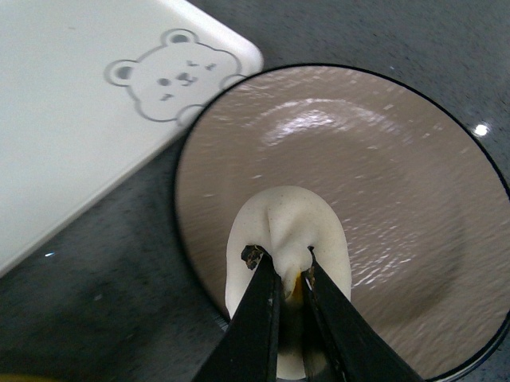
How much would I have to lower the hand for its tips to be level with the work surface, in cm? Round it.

11 cm.

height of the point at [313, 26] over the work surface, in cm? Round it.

0 cm.

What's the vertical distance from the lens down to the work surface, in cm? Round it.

21 cm.

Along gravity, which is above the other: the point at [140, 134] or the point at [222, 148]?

The point at [222, 148].

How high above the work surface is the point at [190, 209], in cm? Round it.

4 cm.

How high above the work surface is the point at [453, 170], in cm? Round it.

4 cm.

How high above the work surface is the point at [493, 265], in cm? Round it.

4 cm.

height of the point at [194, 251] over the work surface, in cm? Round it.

4 cm.

